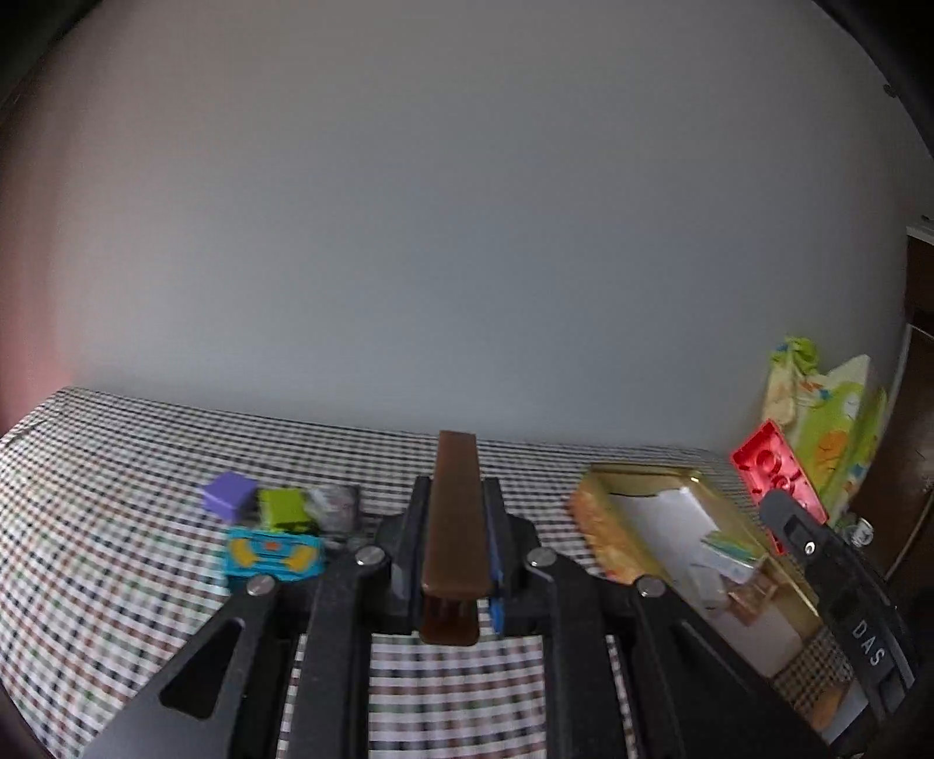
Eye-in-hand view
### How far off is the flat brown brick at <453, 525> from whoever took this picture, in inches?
3.7 in

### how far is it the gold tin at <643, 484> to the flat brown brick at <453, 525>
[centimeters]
39.5 cm

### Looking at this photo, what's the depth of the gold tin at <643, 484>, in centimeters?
40.4 cm

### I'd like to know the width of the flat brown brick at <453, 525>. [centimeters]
1.7 cm

